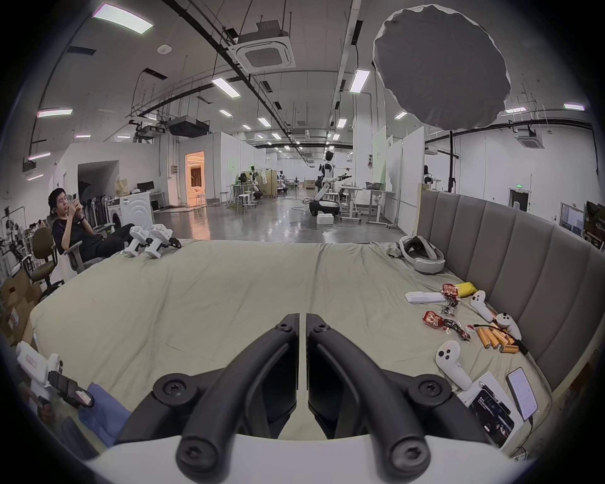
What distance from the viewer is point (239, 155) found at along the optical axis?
22.346 feet

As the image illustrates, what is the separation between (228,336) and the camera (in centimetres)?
37.5

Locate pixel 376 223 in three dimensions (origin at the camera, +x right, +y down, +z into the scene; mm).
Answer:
(1616, -415, 3699)

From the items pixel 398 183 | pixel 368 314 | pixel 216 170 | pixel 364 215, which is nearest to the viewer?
pixel 368 314

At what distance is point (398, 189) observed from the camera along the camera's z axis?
313.9 centimetres

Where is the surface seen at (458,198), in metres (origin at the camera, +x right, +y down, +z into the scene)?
(0.699, -0.199, 0.591)

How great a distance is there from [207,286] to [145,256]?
616 millimetres

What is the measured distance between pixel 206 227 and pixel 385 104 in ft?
23.089

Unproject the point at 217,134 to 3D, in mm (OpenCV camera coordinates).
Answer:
(-3382, -4344, 5834)

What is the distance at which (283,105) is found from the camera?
615.1 centimetres

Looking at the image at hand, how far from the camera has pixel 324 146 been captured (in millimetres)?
6666

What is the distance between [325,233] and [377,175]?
1938 millimetres

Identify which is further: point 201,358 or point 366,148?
point 366,148

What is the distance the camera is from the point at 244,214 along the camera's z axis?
4688mm

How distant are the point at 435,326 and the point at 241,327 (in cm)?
52.7

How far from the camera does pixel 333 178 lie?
3.866 meters

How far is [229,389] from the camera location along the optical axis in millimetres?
44

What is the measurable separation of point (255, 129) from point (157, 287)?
8.101 m

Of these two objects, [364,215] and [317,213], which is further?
[364,215]

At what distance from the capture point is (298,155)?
6.758 m

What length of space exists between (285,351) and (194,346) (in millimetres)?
402

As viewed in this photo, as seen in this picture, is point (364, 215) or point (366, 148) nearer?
point (364, 215)

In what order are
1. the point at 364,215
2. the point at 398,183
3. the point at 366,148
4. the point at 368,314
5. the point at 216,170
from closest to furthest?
the point at 368,314 < the point at 398,183 < the point at 364,215 < the point at 366,148 < the point at 216,170
